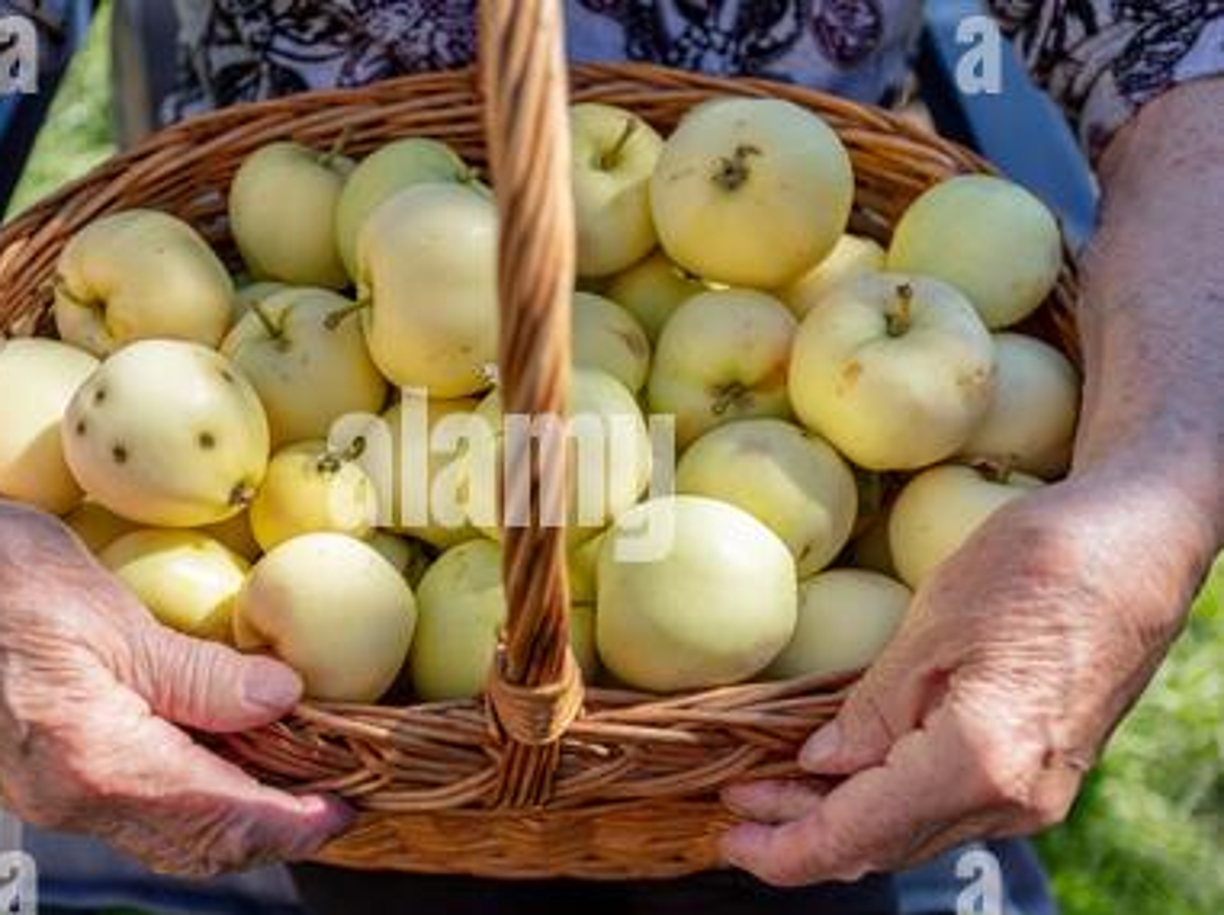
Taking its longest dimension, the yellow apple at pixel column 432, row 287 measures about 2.7 inches.
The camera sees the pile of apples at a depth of 41.8 inches.
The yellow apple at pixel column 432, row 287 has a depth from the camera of 40.6 inches.
